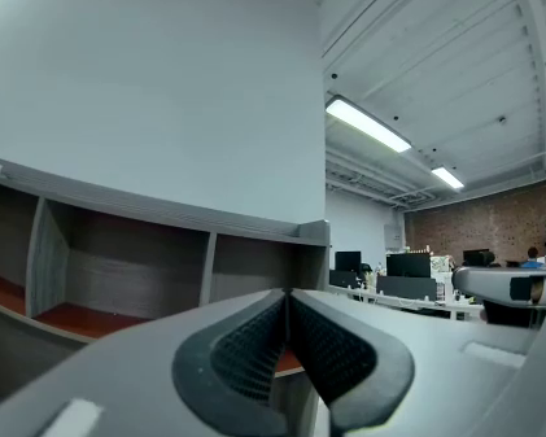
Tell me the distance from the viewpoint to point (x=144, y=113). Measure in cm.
40.1 centimetres or so.
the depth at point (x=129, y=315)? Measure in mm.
It's about 348 millimetres away.
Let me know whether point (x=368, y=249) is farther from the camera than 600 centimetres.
no
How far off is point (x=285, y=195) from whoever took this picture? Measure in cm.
That's 54.6 centimetres.
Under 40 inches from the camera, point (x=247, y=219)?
yes
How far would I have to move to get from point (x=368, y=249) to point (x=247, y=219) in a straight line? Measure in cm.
Close to 450.5 centimetres.
